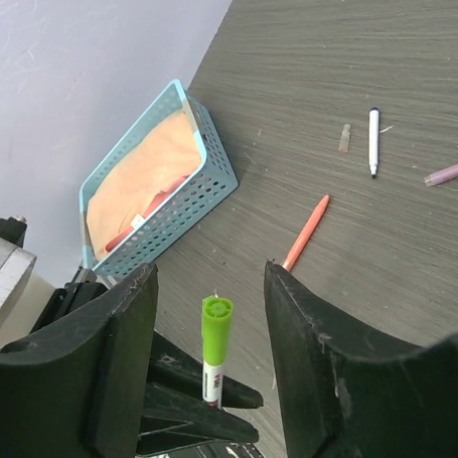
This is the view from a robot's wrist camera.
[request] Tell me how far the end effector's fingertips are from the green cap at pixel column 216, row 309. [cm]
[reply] 1.9 centimetres
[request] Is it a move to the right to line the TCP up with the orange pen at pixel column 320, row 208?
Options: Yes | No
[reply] Yes
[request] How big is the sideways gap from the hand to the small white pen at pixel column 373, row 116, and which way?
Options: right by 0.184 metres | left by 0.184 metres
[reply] right by 0.184 metres
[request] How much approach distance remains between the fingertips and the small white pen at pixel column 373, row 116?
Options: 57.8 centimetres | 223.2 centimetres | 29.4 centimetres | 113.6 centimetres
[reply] 29.4 centimetres
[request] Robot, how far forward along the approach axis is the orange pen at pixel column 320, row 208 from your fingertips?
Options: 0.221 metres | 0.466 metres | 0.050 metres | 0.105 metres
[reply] 0.221 metres
